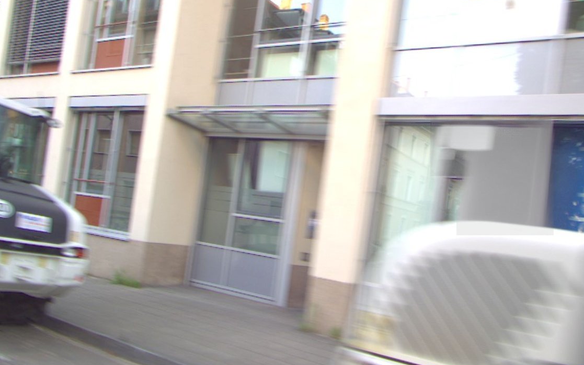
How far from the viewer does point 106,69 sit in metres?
11.0

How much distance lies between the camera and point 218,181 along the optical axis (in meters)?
11.2

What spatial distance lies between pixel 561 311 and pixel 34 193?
5628mm

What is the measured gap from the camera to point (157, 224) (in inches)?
387

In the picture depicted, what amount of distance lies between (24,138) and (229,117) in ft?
13.0

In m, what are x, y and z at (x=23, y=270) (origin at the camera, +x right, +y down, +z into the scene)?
(-2.67, 0.86, 5.37)

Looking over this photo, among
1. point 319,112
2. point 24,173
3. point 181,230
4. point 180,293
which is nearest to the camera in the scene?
point 24,173

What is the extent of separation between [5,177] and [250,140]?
16.1 feet

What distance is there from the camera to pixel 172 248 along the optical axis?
1012cm

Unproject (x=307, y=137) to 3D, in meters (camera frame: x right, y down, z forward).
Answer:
(0.28, -0.74, 9.09)

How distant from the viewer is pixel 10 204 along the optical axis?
17.4ft

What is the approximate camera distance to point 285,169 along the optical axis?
31.5 ft

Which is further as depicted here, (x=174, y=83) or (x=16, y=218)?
(x=174, y=83)

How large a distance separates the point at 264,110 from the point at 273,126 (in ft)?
1.79

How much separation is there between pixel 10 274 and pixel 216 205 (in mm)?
5811

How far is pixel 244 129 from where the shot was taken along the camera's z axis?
395 inches

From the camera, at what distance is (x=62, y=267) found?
18.6 feet

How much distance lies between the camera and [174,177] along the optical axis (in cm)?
1010

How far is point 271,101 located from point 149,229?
3.21m

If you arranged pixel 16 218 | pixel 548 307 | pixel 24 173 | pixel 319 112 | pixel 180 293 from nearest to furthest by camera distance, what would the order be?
pixel 548 307 < pixel 16 218 < pixel 24 173 < pixel 319 112 < pixel 180 293

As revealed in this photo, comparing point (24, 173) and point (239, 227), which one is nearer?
point (24, 173)

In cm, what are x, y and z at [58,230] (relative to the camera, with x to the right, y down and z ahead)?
(-245, 50, 566)
